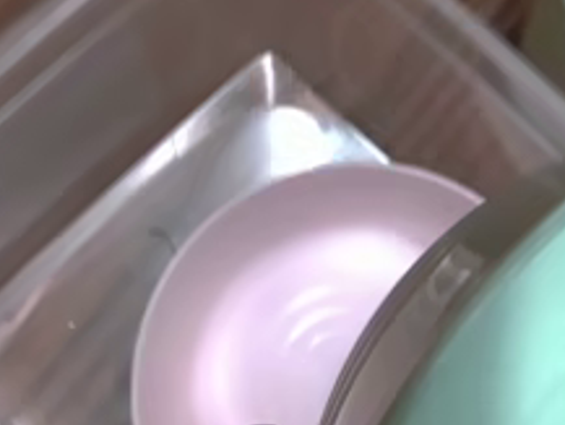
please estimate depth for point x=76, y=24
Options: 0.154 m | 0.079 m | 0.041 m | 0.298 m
0.298 m
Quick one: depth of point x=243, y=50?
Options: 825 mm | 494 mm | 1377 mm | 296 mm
296 mm
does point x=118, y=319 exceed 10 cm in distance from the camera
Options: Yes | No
Yes
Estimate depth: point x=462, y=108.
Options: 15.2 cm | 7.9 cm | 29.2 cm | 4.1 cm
29.2 cm
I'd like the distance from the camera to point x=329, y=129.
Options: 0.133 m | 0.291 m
0.291 m
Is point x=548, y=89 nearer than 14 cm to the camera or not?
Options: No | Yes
No
